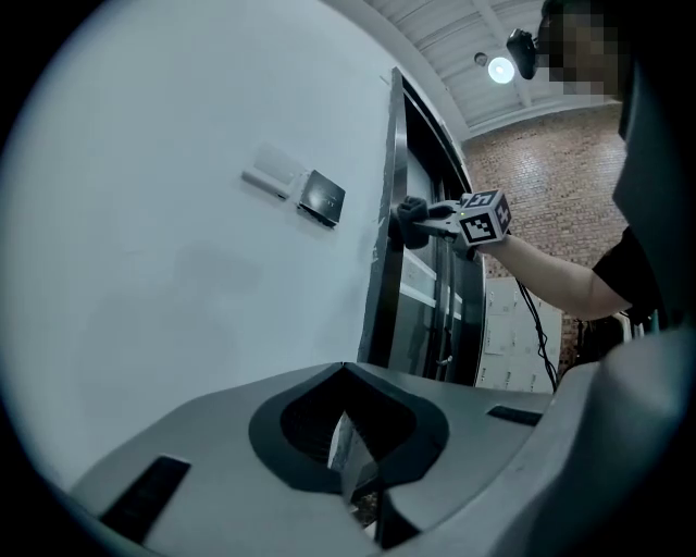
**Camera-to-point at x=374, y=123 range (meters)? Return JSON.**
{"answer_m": 0.451}

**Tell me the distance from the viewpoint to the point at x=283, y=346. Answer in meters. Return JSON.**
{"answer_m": 0.229}

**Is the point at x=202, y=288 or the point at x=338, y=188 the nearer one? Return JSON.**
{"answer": "point at x=202, y=288"}

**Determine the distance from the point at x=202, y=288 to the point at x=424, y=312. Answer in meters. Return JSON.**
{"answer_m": 1.007}

